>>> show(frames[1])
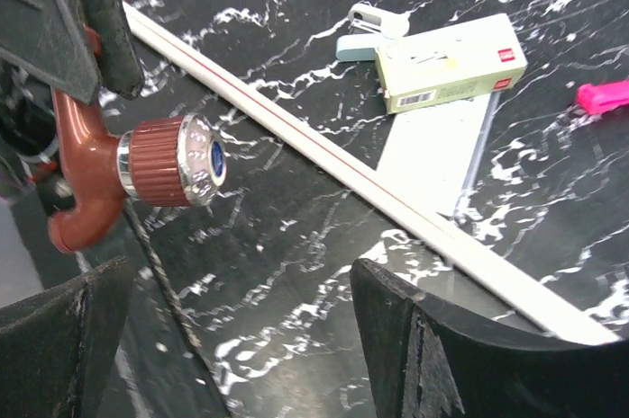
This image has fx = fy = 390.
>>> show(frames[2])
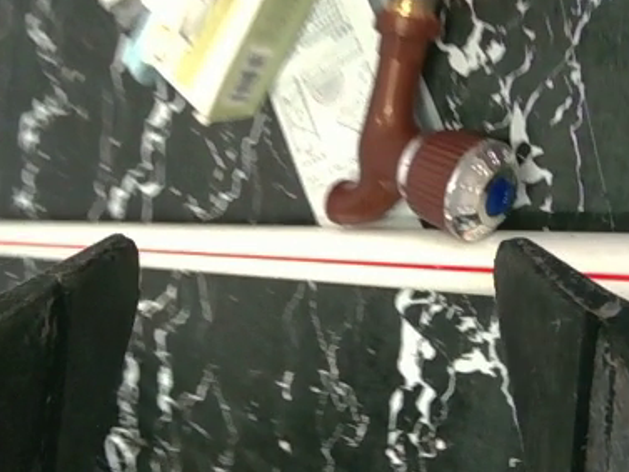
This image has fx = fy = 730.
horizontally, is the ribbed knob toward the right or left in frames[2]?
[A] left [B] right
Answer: B
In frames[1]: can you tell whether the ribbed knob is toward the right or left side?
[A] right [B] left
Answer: B
